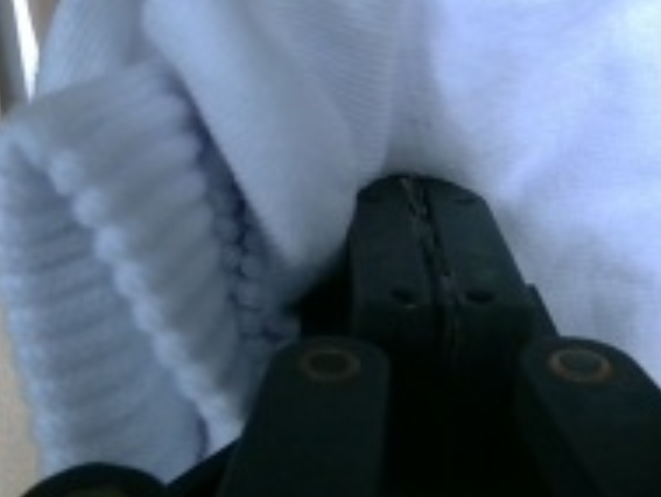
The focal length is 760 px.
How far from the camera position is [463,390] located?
8.1cm

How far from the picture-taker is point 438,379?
0.081 m

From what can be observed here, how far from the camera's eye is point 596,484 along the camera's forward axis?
5.8 cm

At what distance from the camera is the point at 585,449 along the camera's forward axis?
0.061 metres

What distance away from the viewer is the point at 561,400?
6.8 centimetres

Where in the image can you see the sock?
(375, 89)

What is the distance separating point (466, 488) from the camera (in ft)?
0.274

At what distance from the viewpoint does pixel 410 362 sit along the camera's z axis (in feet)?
0.267

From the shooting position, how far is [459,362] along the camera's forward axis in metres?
0.080
